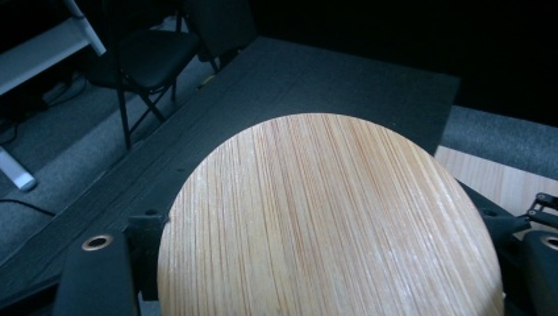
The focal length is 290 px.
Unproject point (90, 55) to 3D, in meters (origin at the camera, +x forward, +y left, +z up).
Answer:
(2.026, 1.352, 0.732)

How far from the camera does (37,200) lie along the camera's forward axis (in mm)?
1428

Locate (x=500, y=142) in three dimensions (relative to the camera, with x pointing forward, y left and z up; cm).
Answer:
(115.7, -90.5, 6.3)

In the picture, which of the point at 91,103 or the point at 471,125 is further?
the point at 91,103

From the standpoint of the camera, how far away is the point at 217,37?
127.2cm

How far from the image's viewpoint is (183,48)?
4.164 feet

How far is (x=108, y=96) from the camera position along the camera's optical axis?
75.62 inches

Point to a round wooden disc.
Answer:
(329, 223)

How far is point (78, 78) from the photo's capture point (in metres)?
2.118

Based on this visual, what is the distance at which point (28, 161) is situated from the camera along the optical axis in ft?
5.292

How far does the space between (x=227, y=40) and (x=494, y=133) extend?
4.003 ft

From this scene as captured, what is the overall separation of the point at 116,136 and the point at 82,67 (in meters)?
0.822

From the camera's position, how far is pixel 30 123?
6.030 feet

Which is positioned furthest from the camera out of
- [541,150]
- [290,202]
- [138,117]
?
[138,117]

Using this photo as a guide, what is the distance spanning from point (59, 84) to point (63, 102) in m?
0.165

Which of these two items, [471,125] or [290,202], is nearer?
[290,202]

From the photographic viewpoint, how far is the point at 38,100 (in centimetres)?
188.2

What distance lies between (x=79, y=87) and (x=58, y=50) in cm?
29.9
